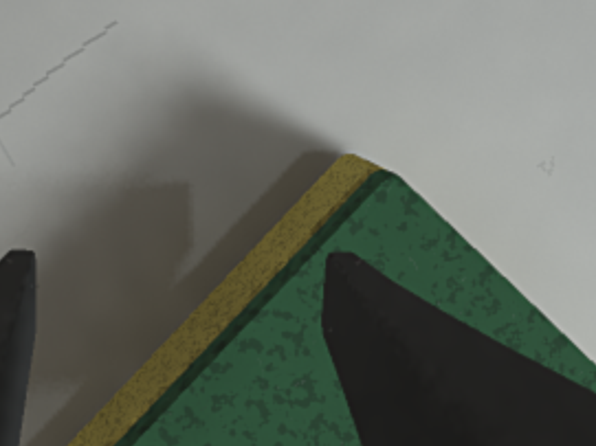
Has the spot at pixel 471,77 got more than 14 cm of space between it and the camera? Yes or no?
yes
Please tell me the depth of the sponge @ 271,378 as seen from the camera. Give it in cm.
19.1 cm
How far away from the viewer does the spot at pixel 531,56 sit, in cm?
22.0 cm
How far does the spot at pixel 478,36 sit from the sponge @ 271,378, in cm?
8.6 cm
